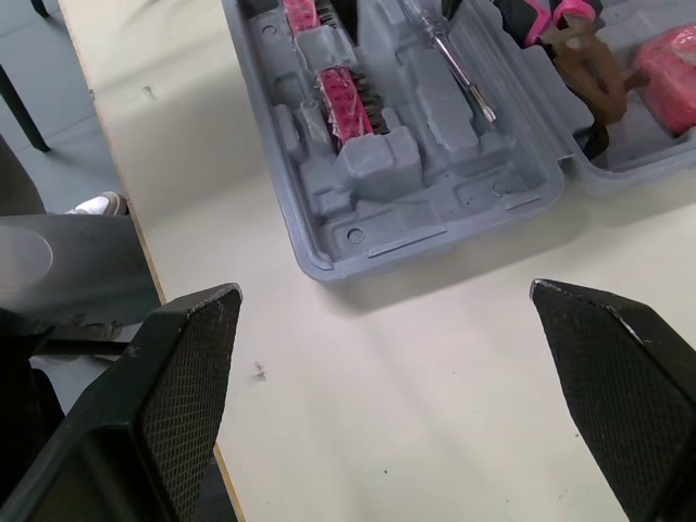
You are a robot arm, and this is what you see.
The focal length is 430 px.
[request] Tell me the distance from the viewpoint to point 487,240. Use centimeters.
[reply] 19.0cm
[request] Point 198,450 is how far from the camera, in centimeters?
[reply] 7.3cm
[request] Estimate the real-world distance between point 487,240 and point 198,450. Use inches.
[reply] 6.0in
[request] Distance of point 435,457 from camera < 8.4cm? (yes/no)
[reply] no
